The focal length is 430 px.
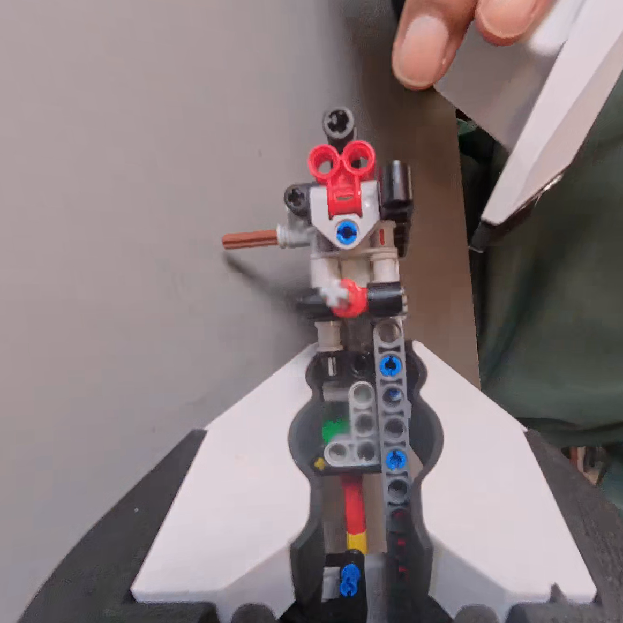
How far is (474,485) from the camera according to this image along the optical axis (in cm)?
7.3

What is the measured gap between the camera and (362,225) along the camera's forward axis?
0.11 m

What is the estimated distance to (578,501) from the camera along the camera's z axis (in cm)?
6.8

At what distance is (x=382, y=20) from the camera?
0.28 metres

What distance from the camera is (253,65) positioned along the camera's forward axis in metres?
0.18

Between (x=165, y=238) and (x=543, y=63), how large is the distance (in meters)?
0.12

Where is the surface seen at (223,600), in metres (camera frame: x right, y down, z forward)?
(-0.013, 0.042, 0.059)

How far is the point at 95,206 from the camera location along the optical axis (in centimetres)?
12.6

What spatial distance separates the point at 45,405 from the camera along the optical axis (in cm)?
10.8

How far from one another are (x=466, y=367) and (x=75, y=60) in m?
0.33

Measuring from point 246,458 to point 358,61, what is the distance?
0.757ft

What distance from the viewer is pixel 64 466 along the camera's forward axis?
0.11m

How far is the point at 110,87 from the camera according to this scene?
0.445 ft

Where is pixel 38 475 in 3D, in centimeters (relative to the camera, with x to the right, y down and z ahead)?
(-6.2, 3.9, 10.4)

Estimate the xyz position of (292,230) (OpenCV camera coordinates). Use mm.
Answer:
(-4, -20, 124)
